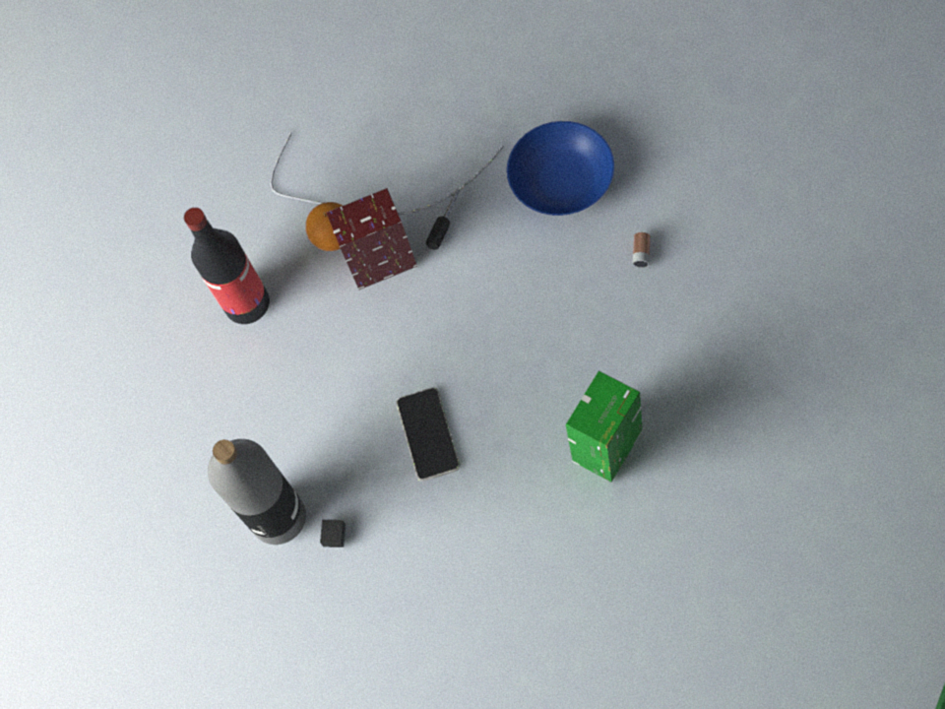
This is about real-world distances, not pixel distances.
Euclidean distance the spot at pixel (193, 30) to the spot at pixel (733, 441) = 1.2 meters.
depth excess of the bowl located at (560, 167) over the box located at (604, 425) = 0.3 meters.
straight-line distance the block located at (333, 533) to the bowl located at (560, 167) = 0.7 meters.
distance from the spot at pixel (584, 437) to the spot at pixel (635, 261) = 0.4 meters.
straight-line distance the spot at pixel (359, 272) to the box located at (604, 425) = 0.5 meters.
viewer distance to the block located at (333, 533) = 2.3 meters.
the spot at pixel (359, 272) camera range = 2.4 meters.
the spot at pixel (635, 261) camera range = 2.4 meters.
